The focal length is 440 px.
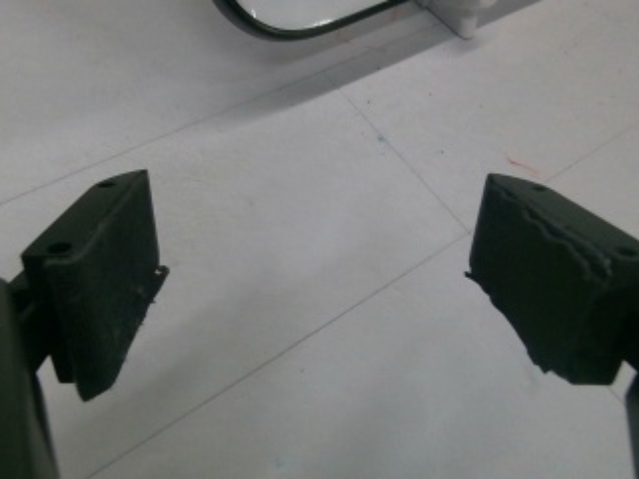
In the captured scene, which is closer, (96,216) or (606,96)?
(96,216)

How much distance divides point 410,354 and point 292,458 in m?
0.047

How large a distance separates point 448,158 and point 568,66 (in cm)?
9.1

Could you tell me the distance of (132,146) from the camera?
159mm

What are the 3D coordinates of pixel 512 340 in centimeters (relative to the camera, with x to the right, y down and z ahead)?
(6.2, 3.3, 14.4)

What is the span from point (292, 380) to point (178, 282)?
4.7cm

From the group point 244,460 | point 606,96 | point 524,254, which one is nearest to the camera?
point 524,254

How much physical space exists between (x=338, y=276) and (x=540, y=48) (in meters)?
0.161

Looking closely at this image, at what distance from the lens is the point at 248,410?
0.400 feet

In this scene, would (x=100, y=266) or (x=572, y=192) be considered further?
(x=572, y=192)

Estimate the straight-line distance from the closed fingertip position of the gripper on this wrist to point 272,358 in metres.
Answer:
0.047

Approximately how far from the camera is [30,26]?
181mm

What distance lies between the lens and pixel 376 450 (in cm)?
12.2

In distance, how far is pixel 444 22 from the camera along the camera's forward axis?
8.52 inches

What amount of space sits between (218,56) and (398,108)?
0.081 meters

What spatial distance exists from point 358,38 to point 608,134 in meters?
0.117

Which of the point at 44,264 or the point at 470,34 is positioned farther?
the point at 470,34

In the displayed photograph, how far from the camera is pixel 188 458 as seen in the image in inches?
4.47

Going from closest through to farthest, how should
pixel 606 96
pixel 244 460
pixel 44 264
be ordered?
1. pixel 44 264
2. pixel 244 460
3. pixel 606 96

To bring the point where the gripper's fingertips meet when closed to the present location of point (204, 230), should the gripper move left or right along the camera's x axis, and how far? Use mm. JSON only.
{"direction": "left", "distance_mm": 37}

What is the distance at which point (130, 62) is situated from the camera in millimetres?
179

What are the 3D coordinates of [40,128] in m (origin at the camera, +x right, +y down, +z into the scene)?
(-0.106, -0.042, 0.157)

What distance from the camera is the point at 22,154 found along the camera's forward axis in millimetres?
151

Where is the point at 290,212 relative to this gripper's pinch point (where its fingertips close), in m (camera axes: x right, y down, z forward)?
(-0.008, -0.005, 0.047)

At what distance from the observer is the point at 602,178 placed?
18.3cm

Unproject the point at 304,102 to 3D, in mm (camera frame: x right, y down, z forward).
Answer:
(-7, -57, 181)

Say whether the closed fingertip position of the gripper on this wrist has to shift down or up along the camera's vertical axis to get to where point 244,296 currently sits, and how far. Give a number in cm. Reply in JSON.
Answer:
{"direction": "down", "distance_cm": 2.3}
